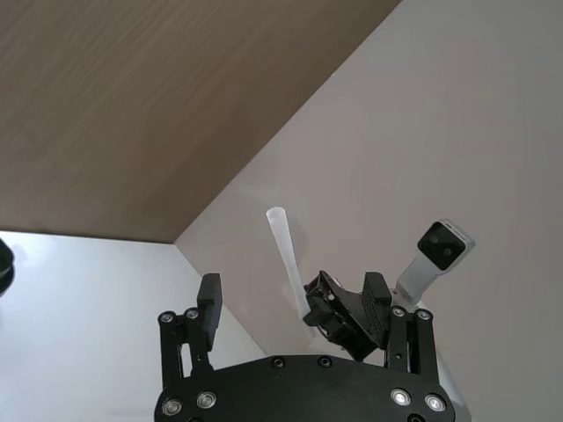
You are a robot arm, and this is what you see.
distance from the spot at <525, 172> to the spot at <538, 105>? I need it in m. Somewhere around 0.133 metres.
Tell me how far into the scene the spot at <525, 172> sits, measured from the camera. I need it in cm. Its depth is about 67.1 centimetres.
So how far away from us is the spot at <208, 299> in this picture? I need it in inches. 6.5 inches, roughly.
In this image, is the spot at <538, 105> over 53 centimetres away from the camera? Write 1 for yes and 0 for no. 1
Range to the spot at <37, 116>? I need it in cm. 38.7 centimetres or so.
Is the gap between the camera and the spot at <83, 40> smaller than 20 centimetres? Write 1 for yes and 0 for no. 0
